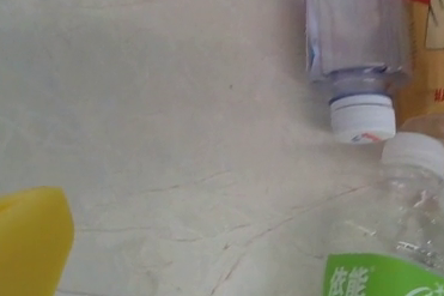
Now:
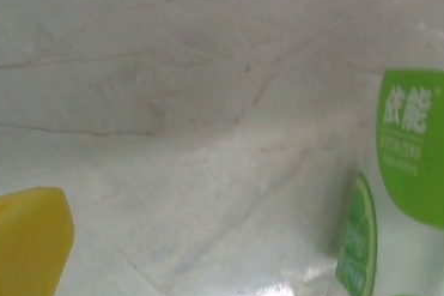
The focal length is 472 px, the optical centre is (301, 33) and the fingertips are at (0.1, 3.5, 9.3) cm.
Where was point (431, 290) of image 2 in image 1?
out of view
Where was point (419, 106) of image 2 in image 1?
[359, 280]
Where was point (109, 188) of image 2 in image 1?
out of view
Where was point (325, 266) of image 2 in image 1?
out of view
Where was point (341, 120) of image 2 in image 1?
out of view
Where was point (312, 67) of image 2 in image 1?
[273, 250]
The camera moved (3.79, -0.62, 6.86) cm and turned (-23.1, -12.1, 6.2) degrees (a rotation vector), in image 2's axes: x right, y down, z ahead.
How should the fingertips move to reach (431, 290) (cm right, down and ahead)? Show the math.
In image 1: out of view, so can't triangulate
Depth ≈ 11.8 cm
Right of the camera = (x - centre x) · depth / focal length = (431 - 301) · 11.8 / 472 = 3.2 cm
Down from the camera = (y - centre y) · depth / focal length = (290 - 33) · 11.8 / 472 = 6.4 cm
Offset = (right, down, depth) - fingertips = (3.2, 6.4, 11.8) - (0.1, 3.5, 9.3) = (3.1, 2.9, 2.5) cm
Is that point where the fingertips would close? no
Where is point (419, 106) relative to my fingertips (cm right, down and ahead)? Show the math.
In image 1: (359, 280)
Lens distortion: small
Corrected for the turn = (359, 280) rotated by (23.1, 12.1, -6.2) degrees = (468, 64)
Shift in x = 468 - 419 = 49 px
Pixels from centre = 468 - 301 = 167 px
Depth = (focal length · move right - pixels from centre · move ahead) / shift = (472 · 3.79 - 167 · 6.86) / 49 = (1788.88 - 1145.62) / 49 = 643.26 / 49 = 13.1 cm
Right of the camera = (x - centre x) · depth / focal length = (419 - 301) · 13.1 / 472 = 3.3 cm
Down from the camera = (y - centre y) · depth / focal length = (106 - 33) · 13.1 / 472 = 2.0 cm
Offset = (right, down, depth) - fingertips = (3.3, 2.0, 13.1) - (0.1, 3.5, 9.3) = (3.2, -1.5, 3.8) cm
Is that point where the fingertips would close? no
